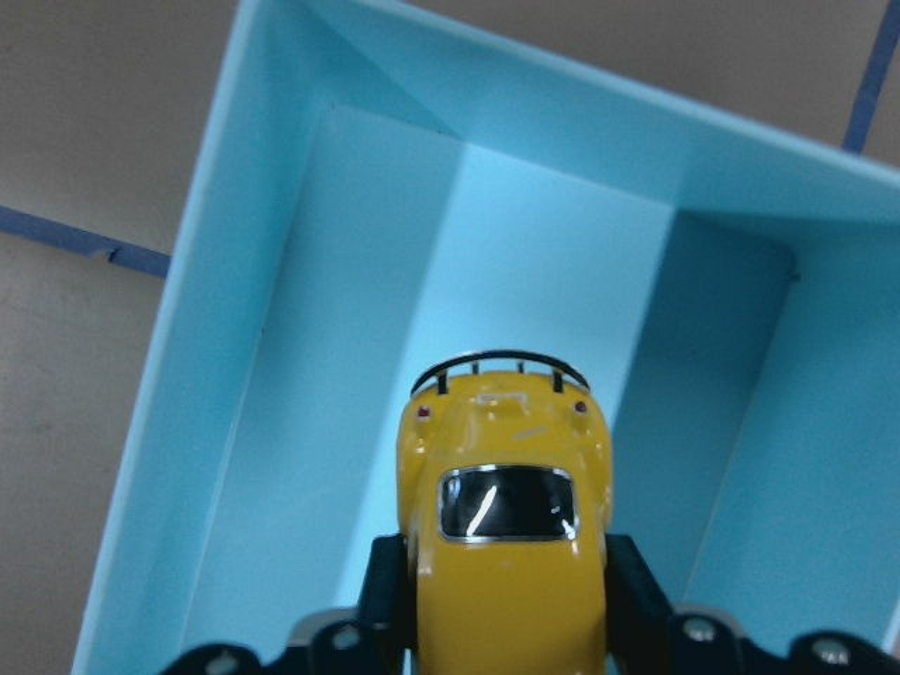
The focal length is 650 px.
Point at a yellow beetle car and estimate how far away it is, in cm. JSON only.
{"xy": [504, 450], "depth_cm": 13.4}
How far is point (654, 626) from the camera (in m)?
0.115
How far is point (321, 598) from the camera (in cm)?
29.5
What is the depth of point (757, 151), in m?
0.195
